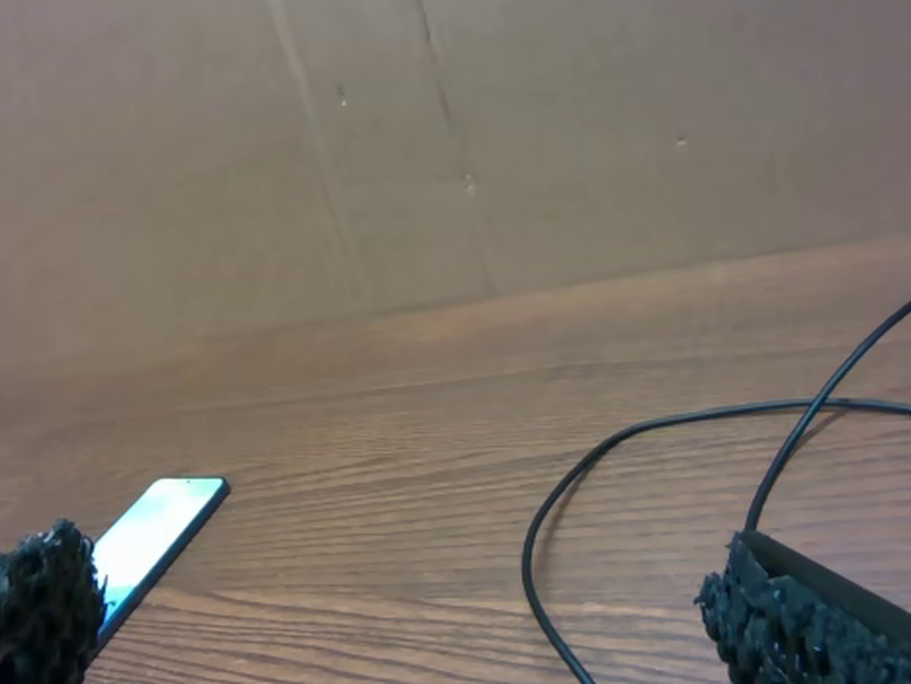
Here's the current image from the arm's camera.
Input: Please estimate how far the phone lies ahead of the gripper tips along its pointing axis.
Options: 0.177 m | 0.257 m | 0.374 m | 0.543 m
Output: 0.257 m
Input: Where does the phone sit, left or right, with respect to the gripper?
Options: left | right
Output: left
